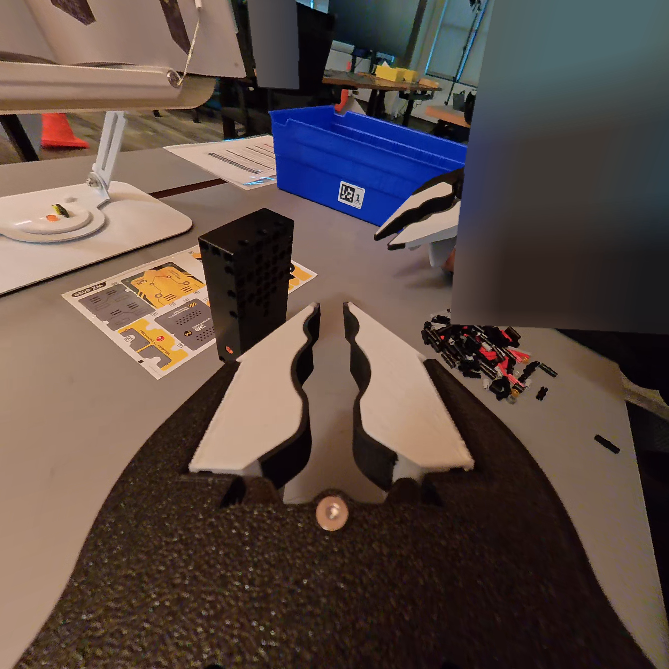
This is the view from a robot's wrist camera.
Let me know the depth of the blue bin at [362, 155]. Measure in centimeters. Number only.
38.1
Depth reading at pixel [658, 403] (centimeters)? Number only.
34.0
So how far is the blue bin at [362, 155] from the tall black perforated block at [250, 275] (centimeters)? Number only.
31.2
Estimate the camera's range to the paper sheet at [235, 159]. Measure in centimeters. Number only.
53.5
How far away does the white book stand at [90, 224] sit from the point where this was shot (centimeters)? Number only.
29.8
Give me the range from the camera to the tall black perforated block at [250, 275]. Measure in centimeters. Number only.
16.5
